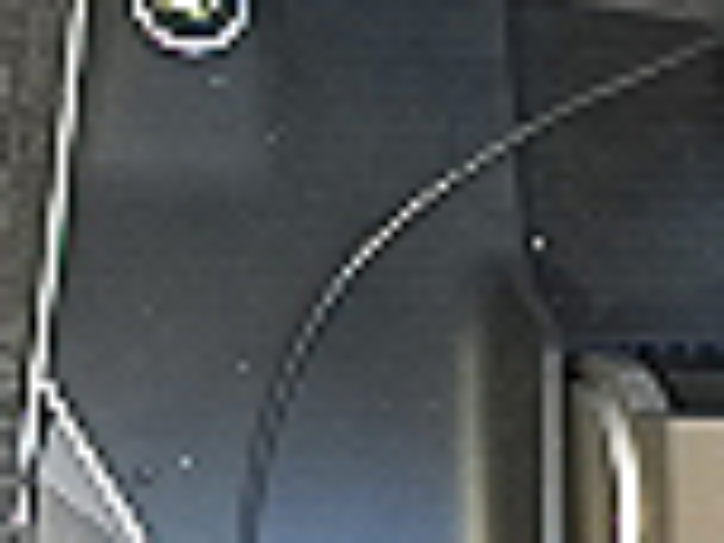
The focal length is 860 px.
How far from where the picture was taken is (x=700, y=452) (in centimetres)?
30.3

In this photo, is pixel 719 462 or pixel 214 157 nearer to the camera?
pixel 719 462

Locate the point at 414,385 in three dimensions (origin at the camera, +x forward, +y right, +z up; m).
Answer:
(0.417, 0.026, -0.056)

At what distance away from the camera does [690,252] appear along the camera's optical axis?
1.626ft

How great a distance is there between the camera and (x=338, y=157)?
444 millimetres

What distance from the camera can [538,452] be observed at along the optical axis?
1.274ft

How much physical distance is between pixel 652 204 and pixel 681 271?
4.6 centimetres

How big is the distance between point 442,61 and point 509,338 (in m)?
0.160

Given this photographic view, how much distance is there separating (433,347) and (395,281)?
0.038 m

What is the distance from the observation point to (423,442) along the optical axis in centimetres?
41.0

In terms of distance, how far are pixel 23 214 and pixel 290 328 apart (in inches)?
13.98

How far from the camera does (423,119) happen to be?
0.459 meters

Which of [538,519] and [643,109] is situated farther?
[643,109]

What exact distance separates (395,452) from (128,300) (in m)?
0.140

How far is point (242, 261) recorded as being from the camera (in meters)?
0.420

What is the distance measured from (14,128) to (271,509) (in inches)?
16.92

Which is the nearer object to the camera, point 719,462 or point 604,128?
point 719,462

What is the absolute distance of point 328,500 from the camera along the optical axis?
1.299ft

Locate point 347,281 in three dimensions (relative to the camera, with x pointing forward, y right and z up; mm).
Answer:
(420, -6, -5)

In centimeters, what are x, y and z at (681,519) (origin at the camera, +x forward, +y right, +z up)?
(31.1, 12.1, -9.5)

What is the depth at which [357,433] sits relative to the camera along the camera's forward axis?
406 millimetres
